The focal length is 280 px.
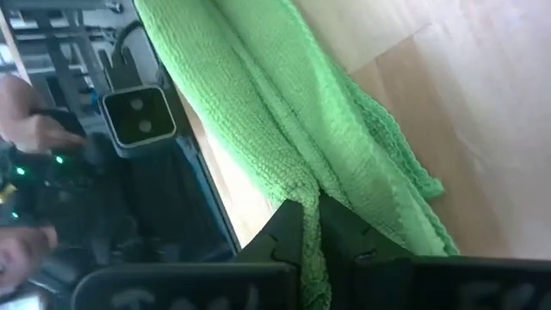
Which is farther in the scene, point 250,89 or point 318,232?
point 250,89

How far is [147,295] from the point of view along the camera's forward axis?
0.034 metres

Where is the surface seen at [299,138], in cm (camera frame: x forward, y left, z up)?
(11.2, -0.9, 0.7)

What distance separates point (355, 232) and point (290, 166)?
4.1cm

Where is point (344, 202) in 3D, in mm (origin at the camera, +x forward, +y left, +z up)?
(102, -25, -17)

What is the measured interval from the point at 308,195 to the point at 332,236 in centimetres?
2.1

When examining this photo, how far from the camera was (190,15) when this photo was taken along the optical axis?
5.09 inches

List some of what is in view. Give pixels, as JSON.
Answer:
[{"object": "green towel", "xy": [284, 102]}]

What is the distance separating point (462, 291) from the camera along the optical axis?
3.5cm

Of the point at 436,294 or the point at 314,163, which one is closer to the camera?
the point at 436,294

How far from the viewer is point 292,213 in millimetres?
86

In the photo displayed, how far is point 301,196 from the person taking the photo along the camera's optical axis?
0.329 ft

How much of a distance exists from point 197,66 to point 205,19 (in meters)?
0.026

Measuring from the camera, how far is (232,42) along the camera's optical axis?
0.128 metres

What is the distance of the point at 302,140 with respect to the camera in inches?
4.37

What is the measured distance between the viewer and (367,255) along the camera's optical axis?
62 mm

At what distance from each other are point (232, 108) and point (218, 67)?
22 millimetres

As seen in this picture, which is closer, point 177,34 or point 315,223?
point 315,223
